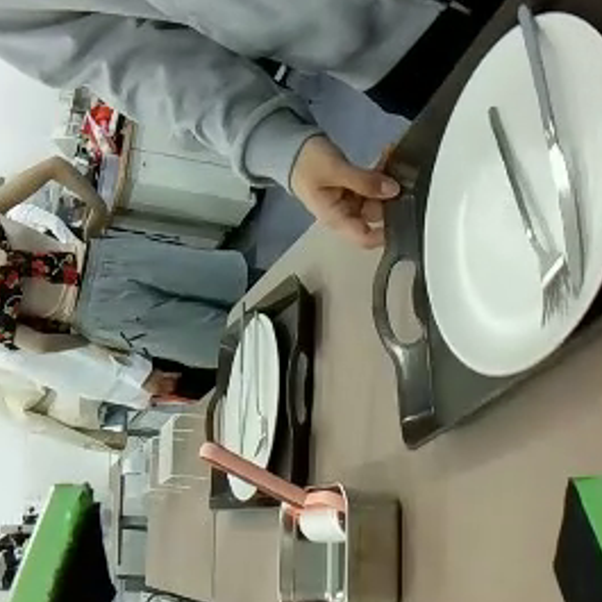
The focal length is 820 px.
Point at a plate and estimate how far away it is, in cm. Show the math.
Position in the image: (485, 291)
Opposite edges: (484, 374), (573, 17)
Size in the image = √((573 - 484)² + (374 - 17)²) = 368 px
True size ≈ 25.4 cm
Depth = focal length × true size / size in the image = 820 × 25.4 / 368 = 56.6 cm
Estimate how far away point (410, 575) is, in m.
0.677
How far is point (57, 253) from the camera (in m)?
2.317
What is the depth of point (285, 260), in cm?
114.3
